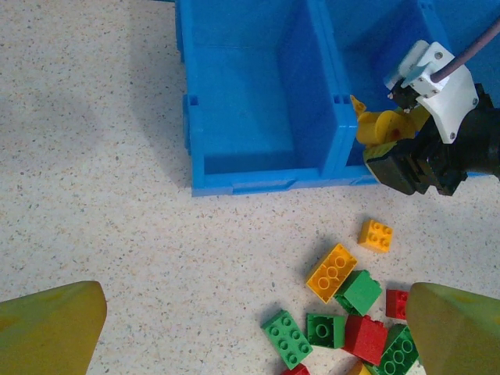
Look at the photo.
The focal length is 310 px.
Would turning the camera right reduce the error in centring the red brick @ (x=365, y=333)?
Answer: Yes
If the robot's leftward approach in the camera view was meant to end in line with the red brick @ (x=365, y=333), which error did it make, overshot or stopped short?
Answer: Overshot
